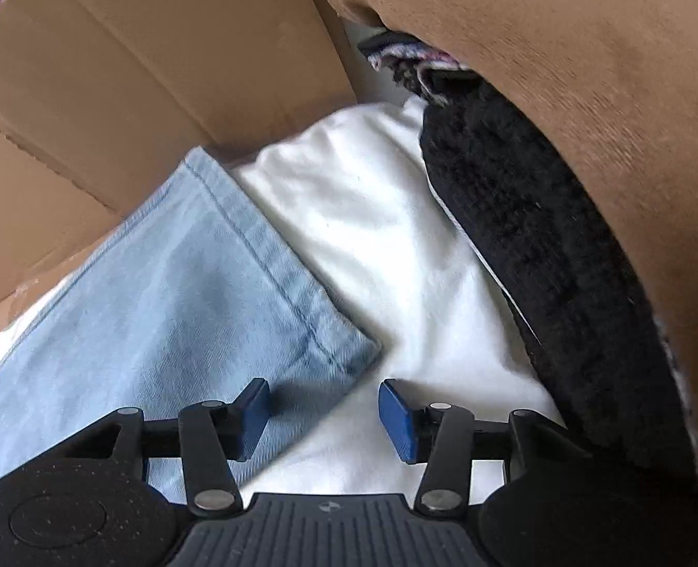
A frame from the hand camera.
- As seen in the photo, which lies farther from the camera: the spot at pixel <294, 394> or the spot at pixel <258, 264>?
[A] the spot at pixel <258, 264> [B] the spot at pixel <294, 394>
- A
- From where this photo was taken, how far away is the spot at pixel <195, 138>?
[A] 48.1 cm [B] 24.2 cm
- B
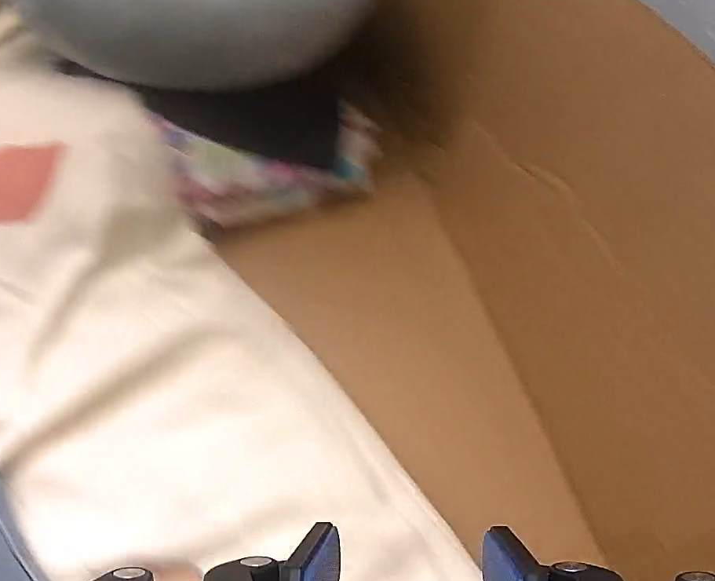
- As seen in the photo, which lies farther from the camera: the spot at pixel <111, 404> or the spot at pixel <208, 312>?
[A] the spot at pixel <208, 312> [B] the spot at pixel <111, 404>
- A
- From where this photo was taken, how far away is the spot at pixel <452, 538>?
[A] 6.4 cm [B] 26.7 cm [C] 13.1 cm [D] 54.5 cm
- B
